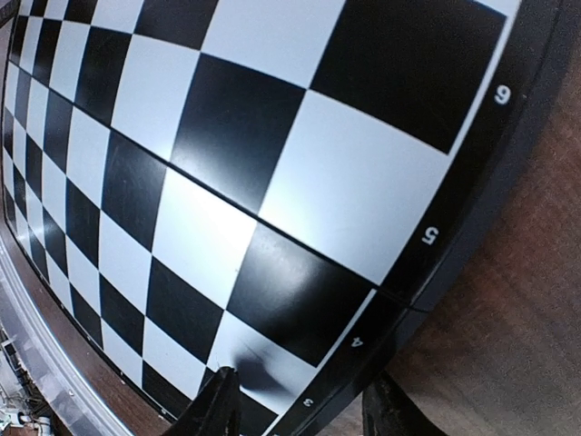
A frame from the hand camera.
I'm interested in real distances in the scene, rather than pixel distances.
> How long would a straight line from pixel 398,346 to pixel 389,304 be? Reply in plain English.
I'd say 1.5 cm.
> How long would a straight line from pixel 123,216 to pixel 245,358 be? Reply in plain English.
I'd say 6.3 cm.
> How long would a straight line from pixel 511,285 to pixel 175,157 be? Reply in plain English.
I'd say 9.8 cm.
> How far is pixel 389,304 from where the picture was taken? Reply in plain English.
Its depth is about 6.8 cm.
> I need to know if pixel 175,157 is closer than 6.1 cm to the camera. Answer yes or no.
No
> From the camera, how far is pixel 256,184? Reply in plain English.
It's 7.2 cm away.
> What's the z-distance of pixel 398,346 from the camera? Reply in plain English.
About 7.2 cm from the camera.
